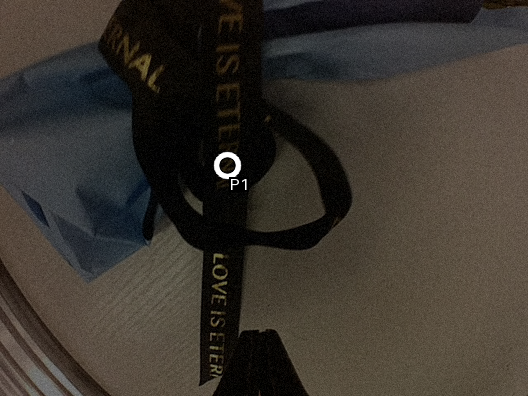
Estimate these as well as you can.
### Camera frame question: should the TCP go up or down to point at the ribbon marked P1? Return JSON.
{"answer": "up"}

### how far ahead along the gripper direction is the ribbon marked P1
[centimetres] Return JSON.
{"answer_cm": 6.2}

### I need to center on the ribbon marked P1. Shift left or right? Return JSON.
{"answer": "left"}

